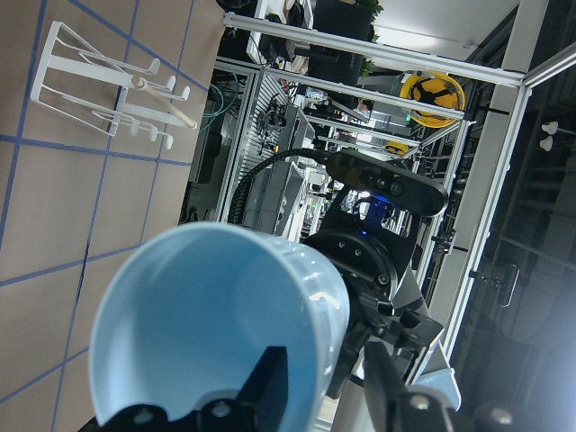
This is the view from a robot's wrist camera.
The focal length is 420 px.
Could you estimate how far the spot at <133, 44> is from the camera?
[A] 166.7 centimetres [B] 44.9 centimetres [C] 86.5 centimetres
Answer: [C] 86.5 centimetres
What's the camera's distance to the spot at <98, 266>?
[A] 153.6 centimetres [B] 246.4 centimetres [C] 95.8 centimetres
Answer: [C] 95.8 centimetres
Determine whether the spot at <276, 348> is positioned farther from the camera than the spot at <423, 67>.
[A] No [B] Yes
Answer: [A] No
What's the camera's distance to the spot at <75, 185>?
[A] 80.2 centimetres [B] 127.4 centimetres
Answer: [A] 80.2 centimetres
